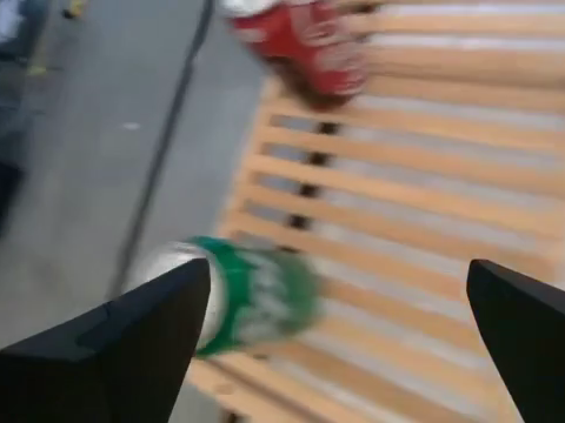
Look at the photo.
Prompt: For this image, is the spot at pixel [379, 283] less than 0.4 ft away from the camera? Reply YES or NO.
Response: NO

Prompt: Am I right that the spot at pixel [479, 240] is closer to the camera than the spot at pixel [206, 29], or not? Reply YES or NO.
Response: YES

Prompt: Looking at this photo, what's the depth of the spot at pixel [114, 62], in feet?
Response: approximately 7.2 ft

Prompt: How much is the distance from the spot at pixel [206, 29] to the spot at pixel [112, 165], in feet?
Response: approximately 2.8 ft

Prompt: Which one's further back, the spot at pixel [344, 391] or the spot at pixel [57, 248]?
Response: the spot at pixel [57, 248]

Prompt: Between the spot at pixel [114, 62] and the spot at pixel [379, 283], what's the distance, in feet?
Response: approximately 7.8 ft

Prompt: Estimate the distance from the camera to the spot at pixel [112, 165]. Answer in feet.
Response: approximately 6.6 ft

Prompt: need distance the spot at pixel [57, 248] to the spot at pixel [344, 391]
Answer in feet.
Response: approximately 7.2 ft

